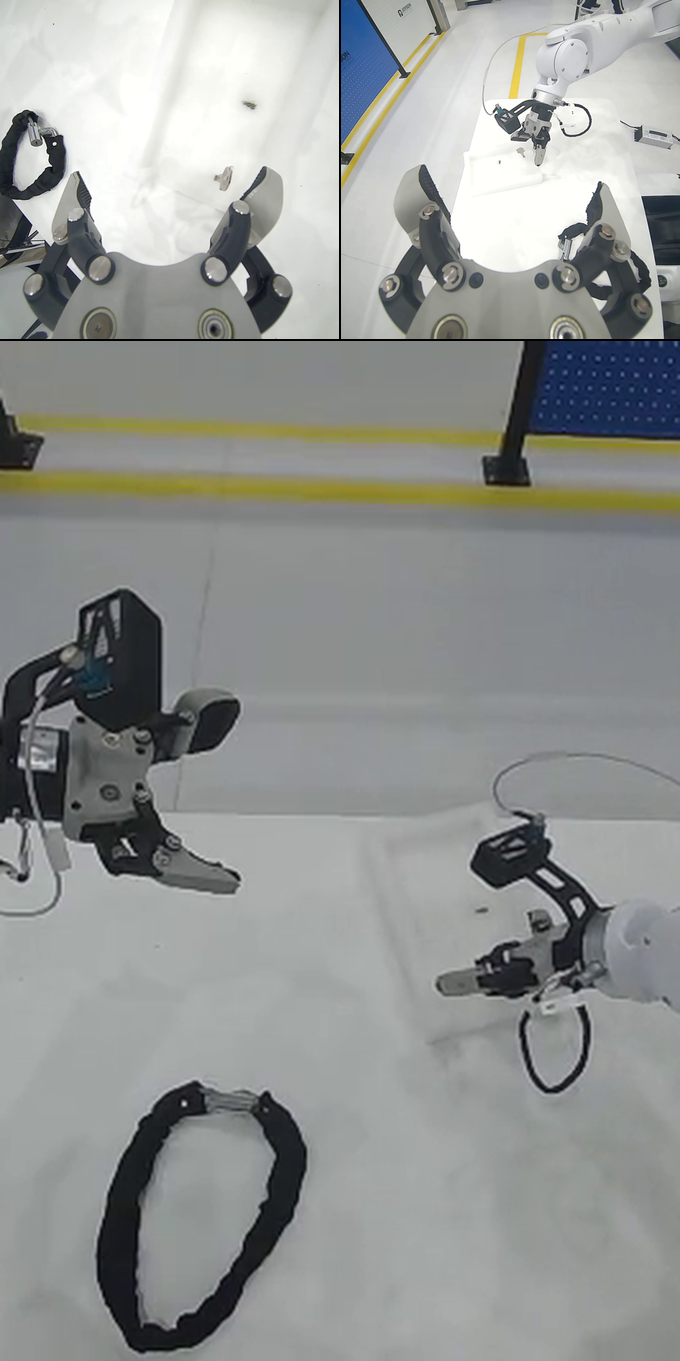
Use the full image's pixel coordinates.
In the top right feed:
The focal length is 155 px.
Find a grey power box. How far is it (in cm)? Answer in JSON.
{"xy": [654, 139], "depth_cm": 118.7}
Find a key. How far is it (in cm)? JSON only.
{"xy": [521, 151], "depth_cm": 56.7}
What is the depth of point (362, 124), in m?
1.83
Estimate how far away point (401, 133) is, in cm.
166.1
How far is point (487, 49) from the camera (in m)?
2.34
